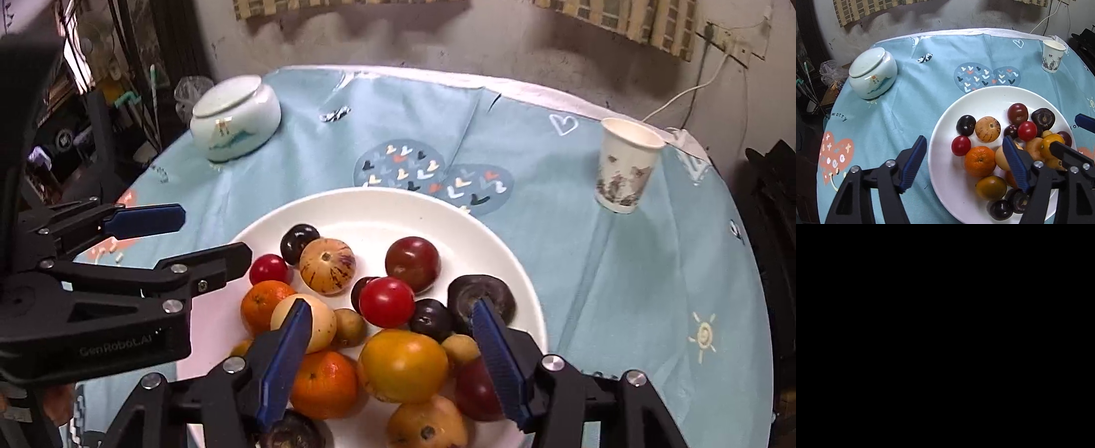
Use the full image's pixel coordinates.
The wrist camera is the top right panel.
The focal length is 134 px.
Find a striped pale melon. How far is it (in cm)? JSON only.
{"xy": [987, 129], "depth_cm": 19.3}
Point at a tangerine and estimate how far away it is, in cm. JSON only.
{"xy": [980, 161], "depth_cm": 16.1}
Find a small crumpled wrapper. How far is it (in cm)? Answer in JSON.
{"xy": [924, 58], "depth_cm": 35.3}
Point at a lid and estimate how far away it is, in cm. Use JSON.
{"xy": [867, 61], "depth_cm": 23.4}
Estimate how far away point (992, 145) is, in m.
0.211
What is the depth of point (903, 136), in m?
0.220
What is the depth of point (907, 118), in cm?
24.5
